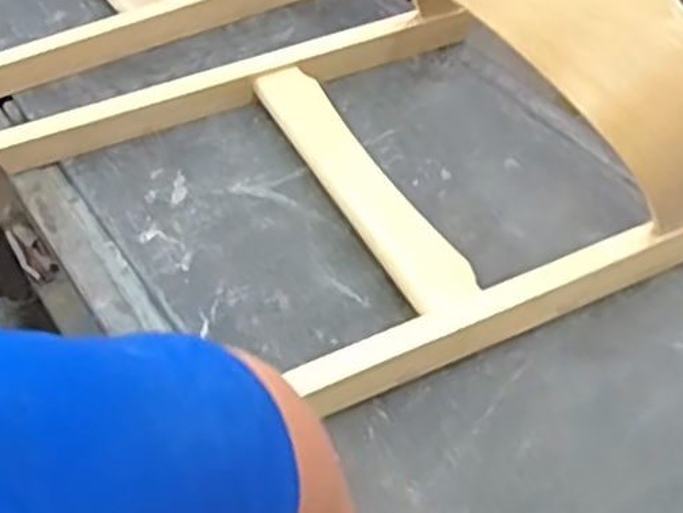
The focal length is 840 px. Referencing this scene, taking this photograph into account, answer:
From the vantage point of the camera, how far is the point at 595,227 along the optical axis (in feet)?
3.416

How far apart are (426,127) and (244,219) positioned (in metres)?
0.300

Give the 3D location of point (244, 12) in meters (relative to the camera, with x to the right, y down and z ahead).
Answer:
(-0.158, -0.395, 1.311)

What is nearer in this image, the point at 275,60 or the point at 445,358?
the point at 445,358

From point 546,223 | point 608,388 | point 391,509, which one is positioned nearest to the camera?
point 391,509

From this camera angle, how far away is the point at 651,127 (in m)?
0.971

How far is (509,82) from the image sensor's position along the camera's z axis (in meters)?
1.248

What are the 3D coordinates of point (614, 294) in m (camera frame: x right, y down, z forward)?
(0.307, 0.039, 0.982)

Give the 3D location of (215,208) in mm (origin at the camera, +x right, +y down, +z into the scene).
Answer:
(-158, -61, 1041)

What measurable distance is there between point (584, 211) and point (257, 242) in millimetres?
409

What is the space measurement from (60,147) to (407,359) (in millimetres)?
537

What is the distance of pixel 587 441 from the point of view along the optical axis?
33.75 inches

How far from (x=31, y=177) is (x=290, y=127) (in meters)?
0.346

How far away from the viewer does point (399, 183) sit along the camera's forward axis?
1.095m

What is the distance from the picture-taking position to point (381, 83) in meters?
1.208

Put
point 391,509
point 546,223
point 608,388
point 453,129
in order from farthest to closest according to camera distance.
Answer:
point 453,129
point 546,223
point 608,388
point 391,509

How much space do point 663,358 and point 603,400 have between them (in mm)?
92

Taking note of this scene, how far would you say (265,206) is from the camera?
1049 millimetres

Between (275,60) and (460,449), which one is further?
(275,60)

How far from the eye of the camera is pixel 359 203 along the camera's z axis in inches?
40.97

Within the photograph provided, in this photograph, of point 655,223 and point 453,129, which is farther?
point 453,129

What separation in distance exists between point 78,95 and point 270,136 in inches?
12.06

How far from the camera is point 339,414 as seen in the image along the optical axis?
865mm
